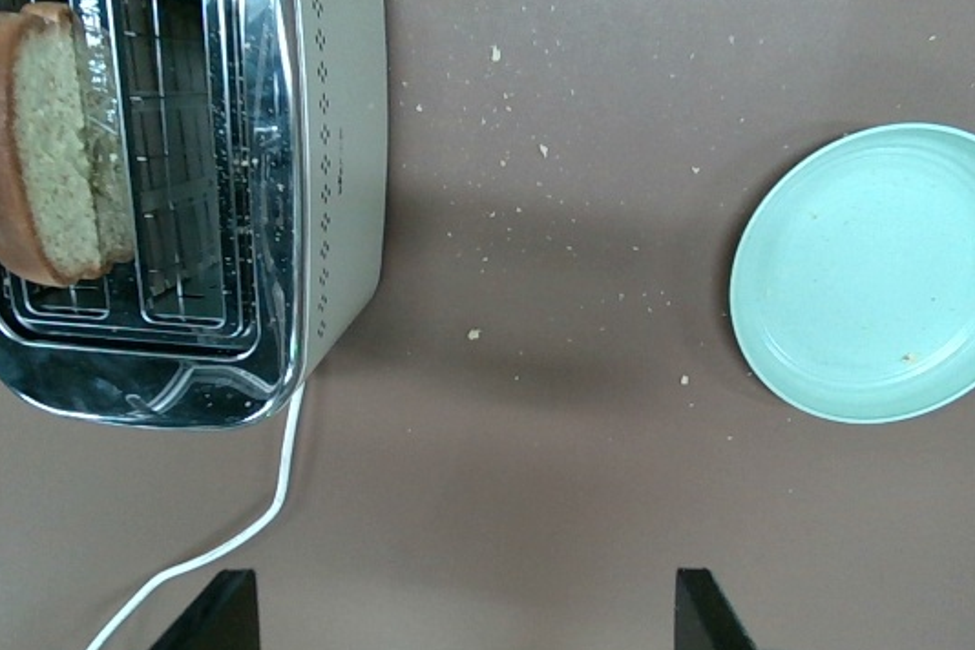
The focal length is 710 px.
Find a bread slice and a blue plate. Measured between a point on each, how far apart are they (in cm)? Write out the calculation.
Bread slice: at (46, 212), depth ≈ 25.7 cm
Blue plate: at (891, 271), depth ≈ 46.3 cm
Offset across the image ≈ 42.1 cm
Depth offset = 46.3 - 25.7 = 20.6 cm
Straight-line distance = √(offset across the image² + depth offset²) = √(42.1² + 20.6²) = 46.9 cm
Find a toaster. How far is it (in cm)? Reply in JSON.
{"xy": [225, 2], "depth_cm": 26.2}
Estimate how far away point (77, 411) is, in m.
0.320
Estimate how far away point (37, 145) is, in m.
0.250
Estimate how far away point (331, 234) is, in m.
0.337
